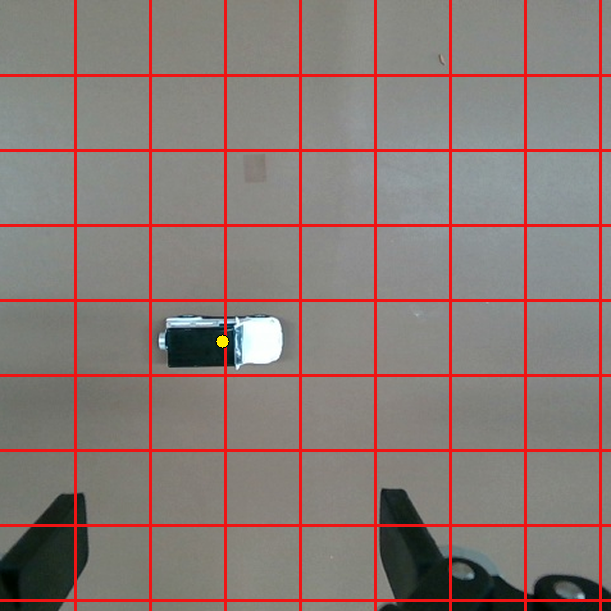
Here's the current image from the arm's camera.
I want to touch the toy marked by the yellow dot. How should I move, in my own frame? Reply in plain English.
3.9cm left, 0.0cm up and 36.5cm forward to reach the toy marked by the yellow dot.
